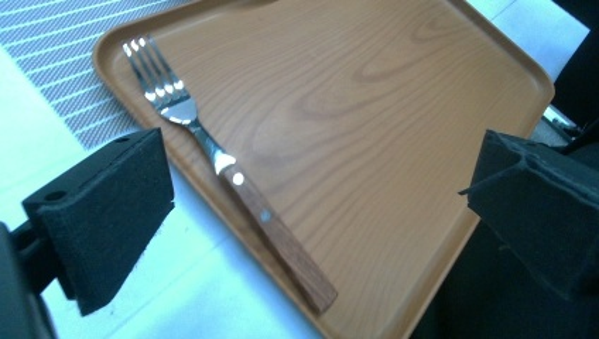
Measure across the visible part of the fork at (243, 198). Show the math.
Real size ≈ 21.6 cm
Edges: (129, 41), (325, 309)
Apparent size = sqrt((325 - 129)^2 + (309 - 41)^2) = 332 px
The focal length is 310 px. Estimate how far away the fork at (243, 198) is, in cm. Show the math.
Depth = focal length * real size / apparent size = 310 * 21.6 / 332 = 20.2 cm
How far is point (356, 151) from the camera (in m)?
0.23
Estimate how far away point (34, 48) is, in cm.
19.3
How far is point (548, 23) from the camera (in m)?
0.43
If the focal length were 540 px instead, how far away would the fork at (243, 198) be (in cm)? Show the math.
Depth = focal length * real size / apparent size = 540 * 21.6 / 332 = 35.1 cm
